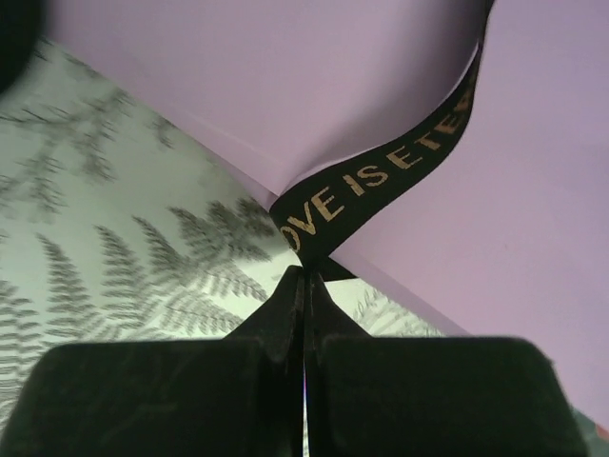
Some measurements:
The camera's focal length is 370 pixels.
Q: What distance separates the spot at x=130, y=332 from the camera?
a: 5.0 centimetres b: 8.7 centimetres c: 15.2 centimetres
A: c
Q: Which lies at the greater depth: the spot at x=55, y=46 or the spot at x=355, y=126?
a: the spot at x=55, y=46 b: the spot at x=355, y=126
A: b
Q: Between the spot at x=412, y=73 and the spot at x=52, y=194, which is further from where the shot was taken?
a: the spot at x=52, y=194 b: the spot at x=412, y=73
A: b
